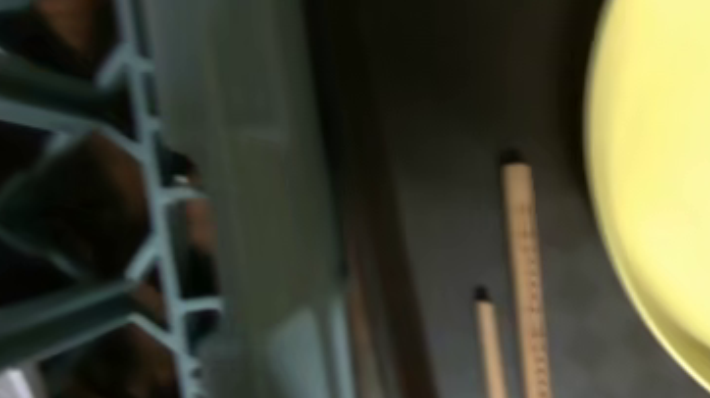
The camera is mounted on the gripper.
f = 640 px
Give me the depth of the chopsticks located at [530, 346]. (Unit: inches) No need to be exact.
7
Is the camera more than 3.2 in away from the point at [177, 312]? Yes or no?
Yes.
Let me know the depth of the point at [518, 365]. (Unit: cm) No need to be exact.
19
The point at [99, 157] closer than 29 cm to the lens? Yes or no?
Yes.
